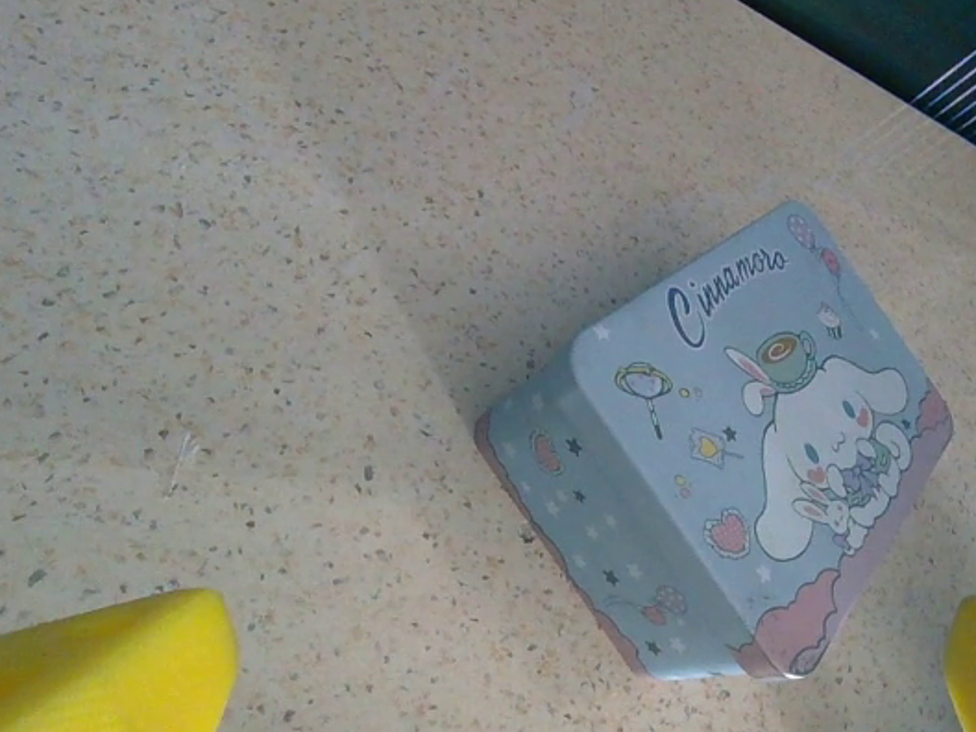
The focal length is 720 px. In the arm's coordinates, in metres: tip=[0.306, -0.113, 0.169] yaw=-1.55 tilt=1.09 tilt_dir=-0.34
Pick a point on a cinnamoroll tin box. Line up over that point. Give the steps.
Cinnamoroll tin box: at (727, 461)
Where the gripper would land: (293, 701)
Gap right in the picture ≈ 0.107 m
Gap up in the picture ≈ 0.073 m
Picture right, in the arm's axes = (cos(yaw), sin(yaw)) = (cos(-1.55), sin(-1.55)) = (0.021, -1.000)
Picture up, in the arm's axes = (-sin(yaw), cos(yaw)) = (1.000, 0.021)
Move = gap right × picture right + gap up × picture up = 0.107 × (0.021, -1.000) + 0.073 × (1.000, 0.021) = (0.075, -0.105) m
Target = tip + move = (0.306, -0.113) + (0.075, -0.105) = (0.381, -0.218) m
Distance to move = √(0.075² + (-0.105)²) = 0.129 m
Lined up before moving (within 0.02 m)? 0.129 ≥ 0.02, so no
